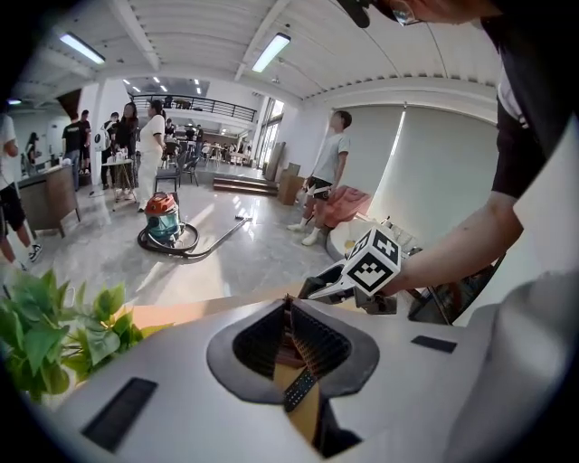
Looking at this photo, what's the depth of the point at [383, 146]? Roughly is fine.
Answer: approximately 1.78 m
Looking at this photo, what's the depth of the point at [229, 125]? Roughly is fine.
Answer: approximately 4.23 m
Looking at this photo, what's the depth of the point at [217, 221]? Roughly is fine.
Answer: approximately 1.72 m
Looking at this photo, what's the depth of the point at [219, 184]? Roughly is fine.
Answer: approximately 2.95 m
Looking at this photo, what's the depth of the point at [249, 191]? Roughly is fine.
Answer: approximately 3.26 m
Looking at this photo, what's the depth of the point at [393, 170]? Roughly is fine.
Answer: approximately 1.70 m
